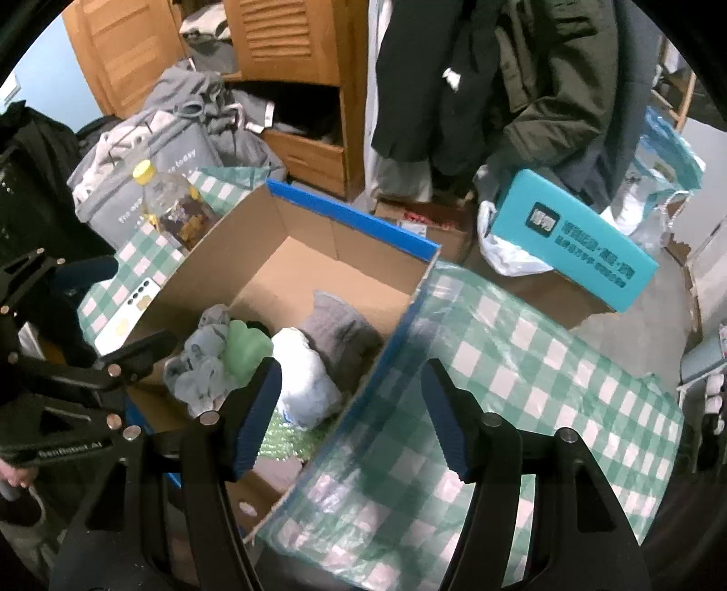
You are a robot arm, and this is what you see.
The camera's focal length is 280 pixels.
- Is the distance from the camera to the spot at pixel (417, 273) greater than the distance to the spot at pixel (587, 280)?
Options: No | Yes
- No
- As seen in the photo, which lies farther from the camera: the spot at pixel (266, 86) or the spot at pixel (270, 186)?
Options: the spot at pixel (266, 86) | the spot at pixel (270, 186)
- the spot at pixel (266, 86)
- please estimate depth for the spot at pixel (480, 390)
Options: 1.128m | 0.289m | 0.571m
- 0.289m
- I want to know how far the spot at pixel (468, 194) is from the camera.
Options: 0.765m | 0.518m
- 0.765m
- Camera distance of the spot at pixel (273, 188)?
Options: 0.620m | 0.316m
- 0.316m
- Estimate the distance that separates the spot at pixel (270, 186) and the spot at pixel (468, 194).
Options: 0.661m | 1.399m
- 0.661m
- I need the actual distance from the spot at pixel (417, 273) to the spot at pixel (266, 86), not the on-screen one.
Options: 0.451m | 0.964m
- 0.964m
